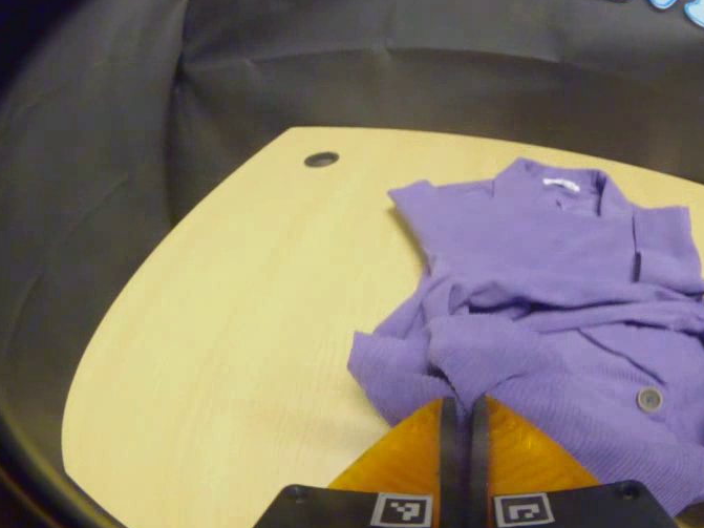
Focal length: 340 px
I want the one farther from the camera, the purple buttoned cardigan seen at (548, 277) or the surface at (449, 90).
The surface at (449, 90)
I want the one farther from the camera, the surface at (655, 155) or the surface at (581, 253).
The surface at (655, 155)
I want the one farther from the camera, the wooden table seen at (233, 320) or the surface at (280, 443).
The wooden table seen at (233, 320)
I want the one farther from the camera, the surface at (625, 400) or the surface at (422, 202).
The surface at (422, 202)
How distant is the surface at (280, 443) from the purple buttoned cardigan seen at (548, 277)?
11 inches
